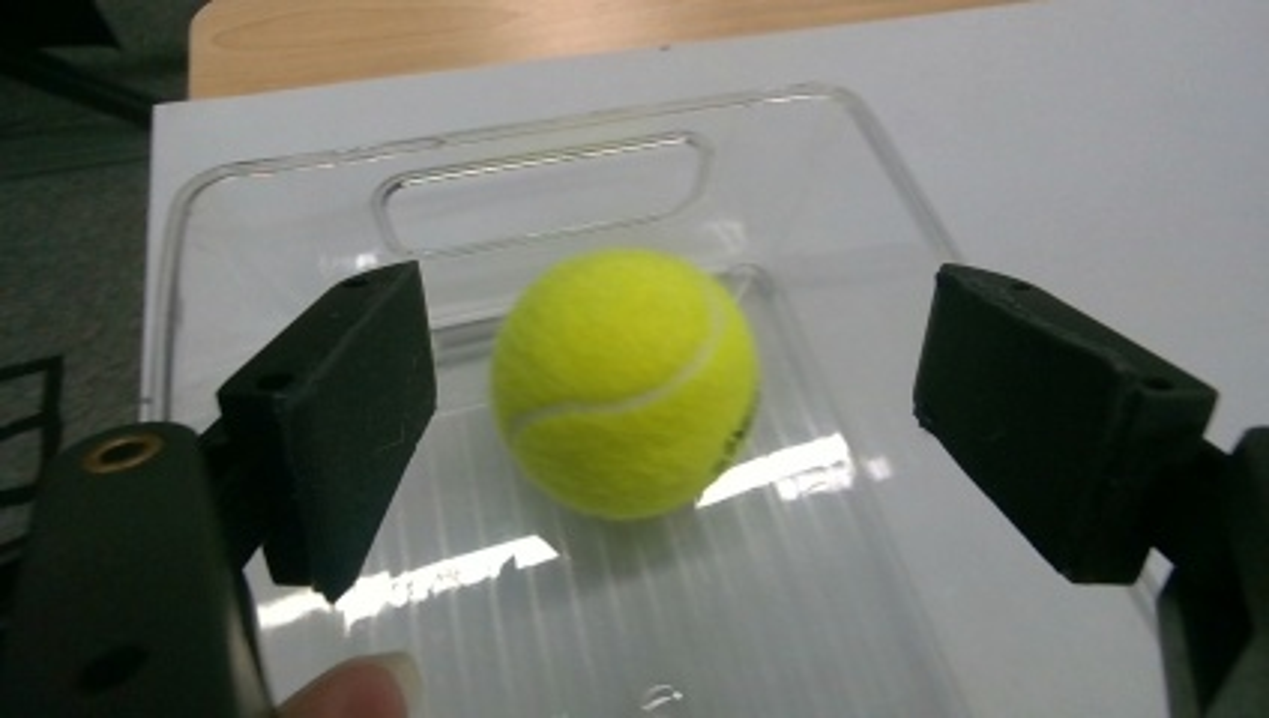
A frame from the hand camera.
how wide would u say the yellow tennis ball is
In meters, please.

0.060

Can you see whether the yellow tennis ball or the slot handle is farther from the camera?

slot handle

